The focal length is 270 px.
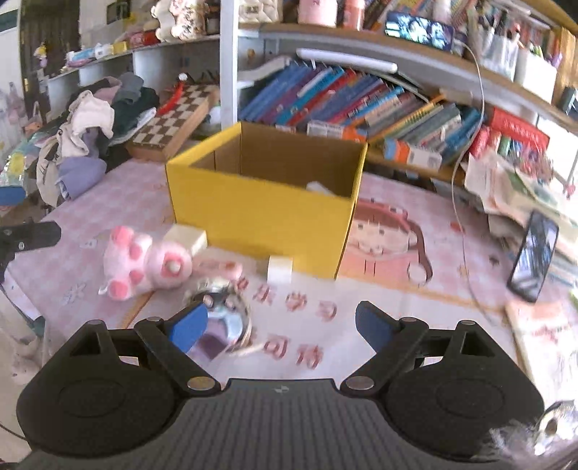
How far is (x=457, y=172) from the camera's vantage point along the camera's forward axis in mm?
567

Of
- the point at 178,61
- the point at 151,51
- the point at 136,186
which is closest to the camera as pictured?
the point at 136,186

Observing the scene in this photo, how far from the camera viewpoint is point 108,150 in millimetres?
558

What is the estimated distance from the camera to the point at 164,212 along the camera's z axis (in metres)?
0.44

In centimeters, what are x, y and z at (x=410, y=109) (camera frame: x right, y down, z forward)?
(32.3, -32.5, 55.3)

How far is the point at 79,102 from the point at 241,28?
1.605 feet

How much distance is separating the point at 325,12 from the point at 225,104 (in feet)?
1.13

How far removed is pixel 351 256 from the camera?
1.235ft

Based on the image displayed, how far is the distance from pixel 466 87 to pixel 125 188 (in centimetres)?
90.5

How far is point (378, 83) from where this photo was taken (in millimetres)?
541

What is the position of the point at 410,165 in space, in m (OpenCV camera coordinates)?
(0.313, -0.181, 0.575)

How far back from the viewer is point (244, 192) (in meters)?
0.30

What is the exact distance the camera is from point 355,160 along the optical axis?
437mm

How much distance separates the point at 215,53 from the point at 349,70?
1.845 feet

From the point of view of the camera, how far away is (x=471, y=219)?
48.5 centimetres

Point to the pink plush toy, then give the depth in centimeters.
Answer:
[144,260], 26.8 centimeters

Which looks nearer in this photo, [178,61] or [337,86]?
[337,86]

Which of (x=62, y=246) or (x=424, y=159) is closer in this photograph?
(x=62, y=246)
